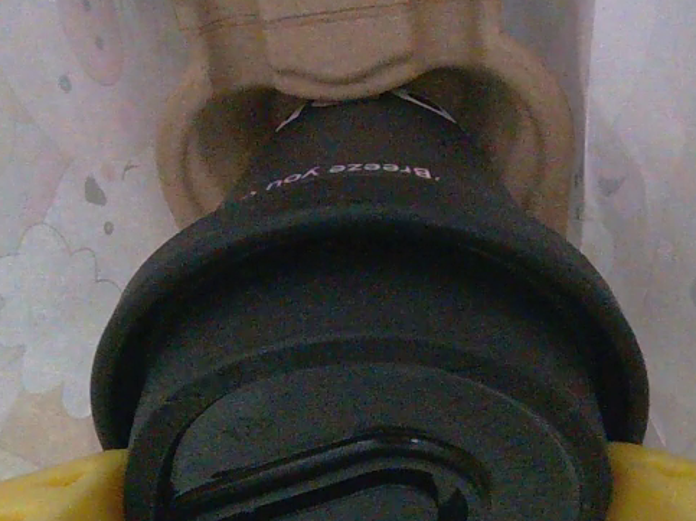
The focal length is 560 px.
Measured from the camera, the brown moulded-pulp carrier at [332, 2] is 12 centimetres away.
Measured from the camera, the farther of the black lidded cup at [375, 333] and the spot at pixel [126, 68] is the spot at pixel [126, 68].
From the lens, the spot at pixel [425, 171] is about 9 centimetres away.
From the lens, the spot at pixel [494, 390] is about 7 centimetres away.
Of the spot at pixel [23, 246] and the spot at pixel [373, 203], the one in front from the camera's view is the spot at pixel [373, 203].
The photo places the spot at pixel [523, 6] at a depth of 16 centimetres.
The depth at the spot at pixel [676, 413] is 19 centimetres.
